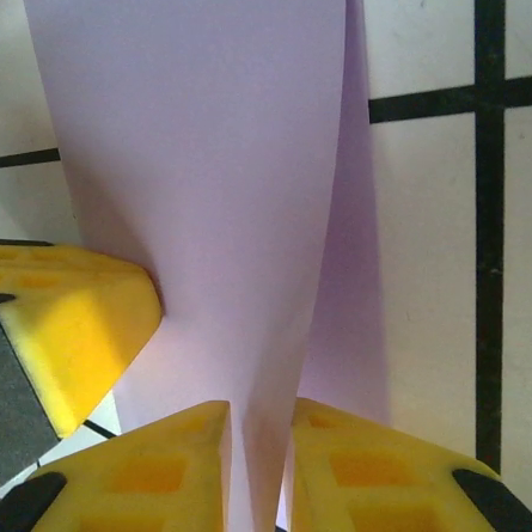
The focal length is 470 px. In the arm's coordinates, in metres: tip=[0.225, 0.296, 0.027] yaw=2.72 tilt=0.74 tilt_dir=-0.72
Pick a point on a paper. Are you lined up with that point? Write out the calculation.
Paper: pixel (193, 74)
Spot straight below the gripper: (295, 395)
Error right in the image ~ -0.026 m
Error up in the image ~ 0.068 m
Image right, in the arm's axes = (cos(yaw), sin(yaw)) = (cos(2.72), sin(2.72)) = (-0.912, 0.409)
Image up, in the arm's axes = (-sin(yaw), cos(yaw)) = (-0.409, -0.912)
Move = error right * image right + error up * image up = -0.026 * (-0.912, 0.409) + 0.068 * (-0.409, -0.912) = (-0.004, -0.073) m
Target = tip + move = (0.225, 0.296) + (-0.004, -0.073) = (0.221, 0.223) m
Distance to move = sqrt((-0.004)**2 + (-0.073)**2) = 0.073 m
Lined up (within 0.02 m)? 0.073 >= 0.02, so no
